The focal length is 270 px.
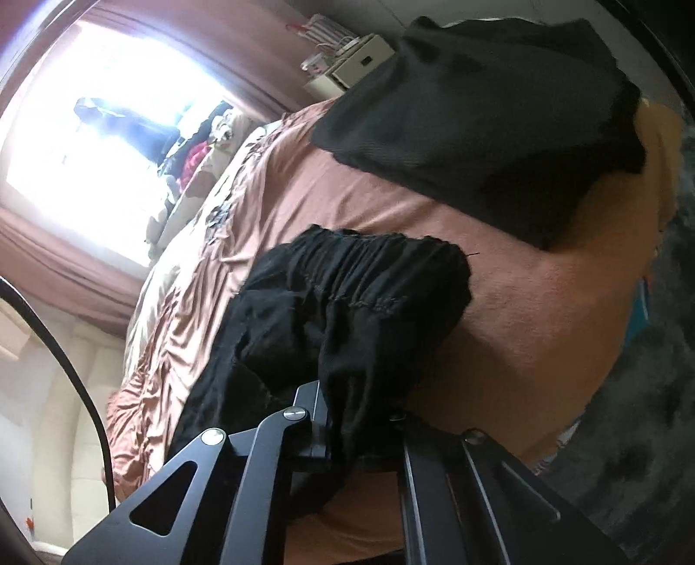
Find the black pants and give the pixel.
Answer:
(348, 313)

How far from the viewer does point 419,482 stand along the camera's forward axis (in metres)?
0.055

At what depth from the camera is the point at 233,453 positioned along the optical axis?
0.069 metres

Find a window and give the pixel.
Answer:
[87, 131]

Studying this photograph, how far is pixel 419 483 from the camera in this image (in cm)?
5.5

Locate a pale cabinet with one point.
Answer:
[356,65]
